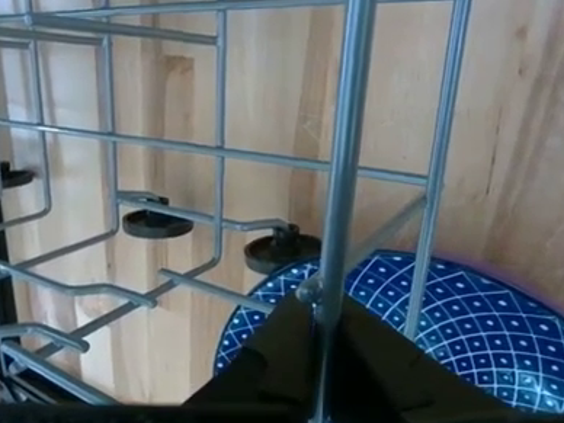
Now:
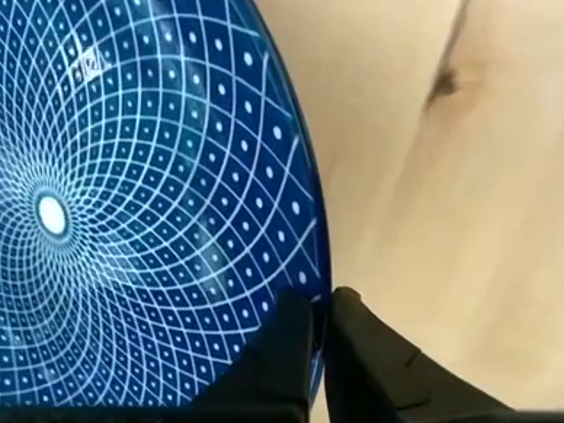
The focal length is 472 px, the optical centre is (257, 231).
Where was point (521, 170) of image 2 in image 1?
out of view
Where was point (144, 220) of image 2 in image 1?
out of view
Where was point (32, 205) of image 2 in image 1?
out of view
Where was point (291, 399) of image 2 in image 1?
on the gripper
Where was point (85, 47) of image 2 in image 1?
out of view
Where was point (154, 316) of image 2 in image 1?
out of view
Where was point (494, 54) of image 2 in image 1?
out of view
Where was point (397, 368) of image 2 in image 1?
on the gripper
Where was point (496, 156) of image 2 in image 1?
out of view
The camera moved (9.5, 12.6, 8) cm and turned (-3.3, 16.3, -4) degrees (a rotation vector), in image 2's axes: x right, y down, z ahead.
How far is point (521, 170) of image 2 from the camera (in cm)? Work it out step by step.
Same point in image 1: out of view, so can't triangulate
Depth ≈ 15.7 cm
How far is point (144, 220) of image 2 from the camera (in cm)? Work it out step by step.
Same point in image 1: out of view, so can't triangulate
Depth ≈ 13.6 cm
